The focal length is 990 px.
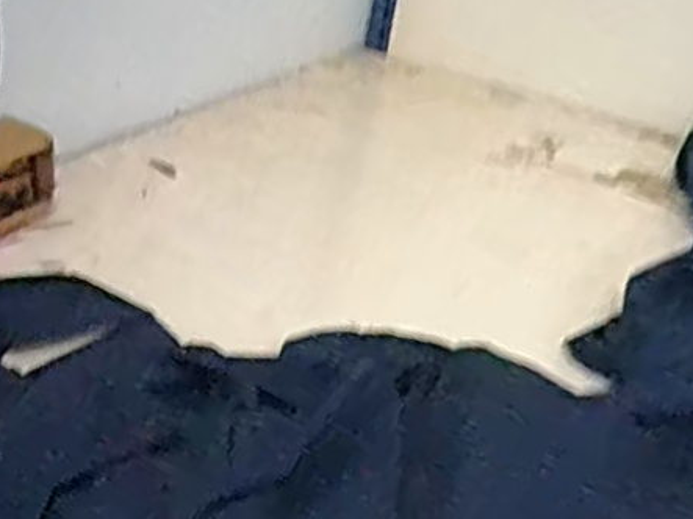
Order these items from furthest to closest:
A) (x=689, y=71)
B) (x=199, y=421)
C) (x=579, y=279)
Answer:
1. (x=689, y=71)
2. (x=579, y=279)
3. (x=199, y=421)

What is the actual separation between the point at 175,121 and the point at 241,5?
151 mm

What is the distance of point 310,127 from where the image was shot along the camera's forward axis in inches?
46.15

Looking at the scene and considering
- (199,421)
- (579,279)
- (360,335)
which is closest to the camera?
(199,421)

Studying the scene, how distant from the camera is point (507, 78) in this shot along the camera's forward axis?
4.351 ft

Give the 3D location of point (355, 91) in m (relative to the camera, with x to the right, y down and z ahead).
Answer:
(0.003, -0.204, 1.285)

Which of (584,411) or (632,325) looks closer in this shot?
(584,411)

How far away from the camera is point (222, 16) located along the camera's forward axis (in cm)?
114.1

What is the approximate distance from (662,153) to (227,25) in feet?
1.623

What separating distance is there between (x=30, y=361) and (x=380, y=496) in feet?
0.906

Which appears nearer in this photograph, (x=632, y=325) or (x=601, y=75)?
(x=632, y=325)

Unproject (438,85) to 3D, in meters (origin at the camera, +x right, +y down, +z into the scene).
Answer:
(0.102, -0.211, 1.314)

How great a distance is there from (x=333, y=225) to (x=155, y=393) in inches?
14.19

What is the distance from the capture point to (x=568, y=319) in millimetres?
841

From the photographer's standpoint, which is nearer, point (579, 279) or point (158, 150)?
point (579, 279)

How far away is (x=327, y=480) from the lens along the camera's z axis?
0.560 m

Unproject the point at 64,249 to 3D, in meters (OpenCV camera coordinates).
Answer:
(-0.246, -0.011, 0.848)

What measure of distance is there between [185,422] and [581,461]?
230 millimetres

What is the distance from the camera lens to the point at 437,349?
0.754 metres

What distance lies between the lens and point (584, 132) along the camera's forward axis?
123.7cm

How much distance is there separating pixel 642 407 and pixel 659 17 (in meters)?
0.714

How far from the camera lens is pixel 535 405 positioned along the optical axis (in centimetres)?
66.7

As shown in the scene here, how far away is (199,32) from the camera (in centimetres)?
112.0
